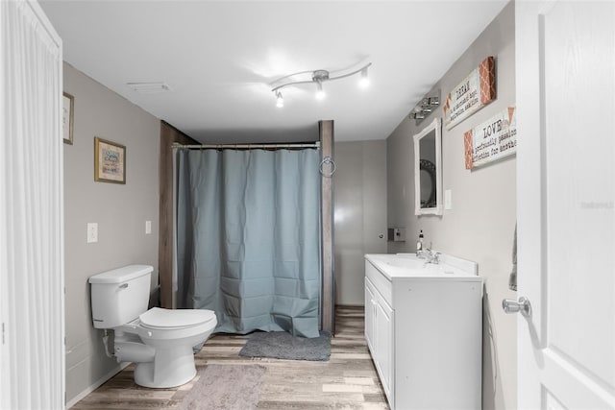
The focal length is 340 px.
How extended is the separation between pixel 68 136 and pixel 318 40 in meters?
1.66

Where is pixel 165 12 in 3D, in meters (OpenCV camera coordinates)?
(-0.66, -0.89, 1.55)

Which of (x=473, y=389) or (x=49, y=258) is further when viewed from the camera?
(x=473, y=389)

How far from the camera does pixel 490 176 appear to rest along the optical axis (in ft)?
5.43

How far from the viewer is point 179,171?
11.6ft

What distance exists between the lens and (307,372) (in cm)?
253

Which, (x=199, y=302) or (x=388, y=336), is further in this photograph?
(x=199, y=302)

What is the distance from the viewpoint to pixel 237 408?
6.81 ft

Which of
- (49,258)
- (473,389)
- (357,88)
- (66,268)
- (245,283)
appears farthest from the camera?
(245,283)

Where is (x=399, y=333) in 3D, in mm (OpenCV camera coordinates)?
(500, 702, 1827)

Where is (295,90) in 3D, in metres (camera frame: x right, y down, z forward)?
(-0.09, -0.86, 2.51)

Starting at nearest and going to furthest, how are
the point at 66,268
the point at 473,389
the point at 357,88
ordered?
the point at 473,389 < the point at 66,268 < the point at 357,88

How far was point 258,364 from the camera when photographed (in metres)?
2.67

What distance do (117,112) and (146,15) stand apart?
49.5 inches

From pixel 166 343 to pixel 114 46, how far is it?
6.15 feet

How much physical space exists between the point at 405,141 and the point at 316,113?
938mm

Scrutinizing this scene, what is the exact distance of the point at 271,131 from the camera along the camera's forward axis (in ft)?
12.2

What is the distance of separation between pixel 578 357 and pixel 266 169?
2.98 metres

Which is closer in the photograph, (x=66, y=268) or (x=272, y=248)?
(x=66, y=268)

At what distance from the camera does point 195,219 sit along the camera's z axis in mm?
3447

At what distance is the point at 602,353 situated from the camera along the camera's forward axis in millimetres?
664

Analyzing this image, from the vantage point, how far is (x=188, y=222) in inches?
139

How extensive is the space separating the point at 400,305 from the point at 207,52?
179 centimetres
